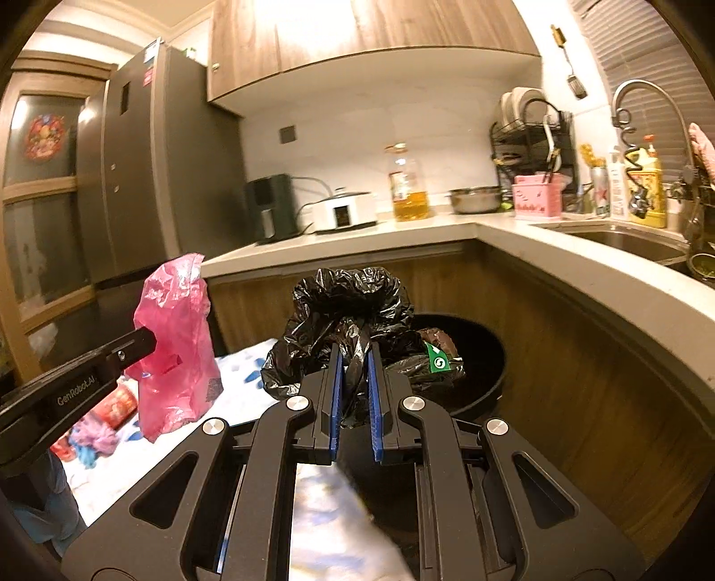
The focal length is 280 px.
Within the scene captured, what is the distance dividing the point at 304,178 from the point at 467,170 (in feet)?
2.74

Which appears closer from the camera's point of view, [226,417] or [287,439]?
[287,439]

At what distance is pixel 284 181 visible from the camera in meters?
1.16

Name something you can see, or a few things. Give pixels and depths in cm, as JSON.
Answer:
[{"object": "oil bottle", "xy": [409, 187], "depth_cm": 106.4}, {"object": "black round bin", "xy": [487, 348], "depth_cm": 30.9}, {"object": "curved kitchen counter", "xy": [581, 254], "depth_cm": 25.5}, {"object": "green label", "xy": [438, 359], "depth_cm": 13.4}, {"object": "fridge", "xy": [148, 170], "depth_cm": 67.8}, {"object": "bunched black trash bag", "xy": [349, 304], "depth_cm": 14.8}]

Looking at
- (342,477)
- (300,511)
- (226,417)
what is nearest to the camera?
(300,511)

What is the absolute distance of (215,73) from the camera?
0.85 metres

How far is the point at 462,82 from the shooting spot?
41.38 inches

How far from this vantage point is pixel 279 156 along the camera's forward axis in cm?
128.8

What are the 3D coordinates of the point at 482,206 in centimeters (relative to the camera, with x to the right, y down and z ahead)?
(53.6, -32.8, 101.8)

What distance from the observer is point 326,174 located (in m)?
1.29

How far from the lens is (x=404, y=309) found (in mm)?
147

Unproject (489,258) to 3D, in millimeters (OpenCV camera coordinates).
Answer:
(396, -76, 729)

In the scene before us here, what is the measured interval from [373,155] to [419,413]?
135.1 centimetres

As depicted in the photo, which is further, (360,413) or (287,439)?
(360,413)

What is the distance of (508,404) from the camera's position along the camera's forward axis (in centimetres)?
59.5

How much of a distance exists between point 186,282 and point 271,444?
12.9cm

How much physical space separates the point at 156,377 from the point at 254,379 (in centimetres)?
30.9

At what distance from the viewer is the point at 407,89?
3.647 ft
